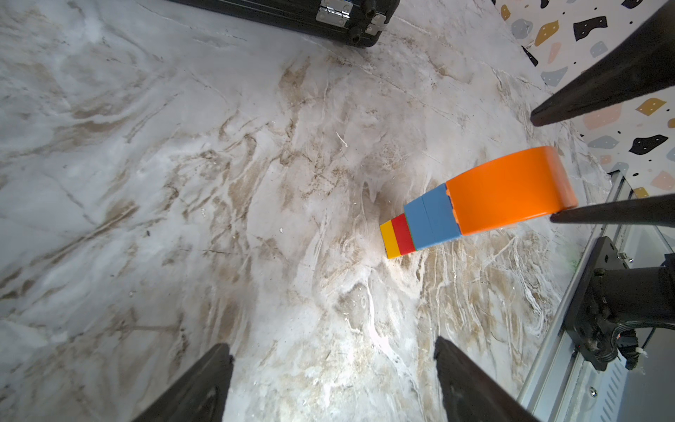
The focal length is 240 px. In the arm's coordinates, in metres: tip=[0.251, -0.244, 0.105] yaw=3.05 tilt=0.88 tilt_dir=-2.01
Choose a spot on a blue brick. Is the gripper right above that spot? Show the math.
Blue brick: at (444, 226)
Spot straight below the gripper: (286, 332)
Error right in the picture: about 0.076 m
Error up in the picture: about 0.060 m
Picture right, in the arm's axes = (cos(yaw), sin(yaw)) = (cos(3.05), sin(3.05)) = (-0.996, 0.091)
Picture up, in the arm's axes = (-sin(yaw), cos(yaw)) = (-0.091, -0.996)
Move = error right * picture right + error up * picture up = 0.076 * (-0.996, 0.091) + 0.060 * (-0.091, -0.996) = (-0.081, -0.053) m
Goal = tip + move = (0.251, -0.244) + (-0.081, -0.053) = (0.170, -0.297) m
Length of the move = sqrt((-0.081)^2 + (-0.053)^2) = 0.097 m
Lined up (within 0.02 m)? 0.097 >= 0.02, so no
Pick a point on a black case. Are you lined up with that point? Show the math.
Black case: at (310, 16)
Spot straight below the gripper: (286, 332)
Error right in the picture: about 0.001 m
Error up in the picture: about 0.275 m
Picture right, in the arm's axes = (cos(yaw), sin(yaw)) = (cos(3.05), sin(3.05)) = (-0.996, 0.091)
Picture up, in the arm's axes = (-sin(yaw), cos(yaw)) = (-0.091, -0.996)
Move = error right * picture right + error up * picture up = 0.001 * (-0.996, 0.091) + 0.275 * (-0.091, -0.996) = (-0.026, -0.274) m
Goal = tip + move = (0.251, -0.244) + (-0.026, -0.274) = (0.225, -0.518) m
Length of the move = sqrt((-0.026)^2 + (-0.274)^2) = 0.275 m
Lined up (within 0.02 m)? 0.275 >= 0.02, so no
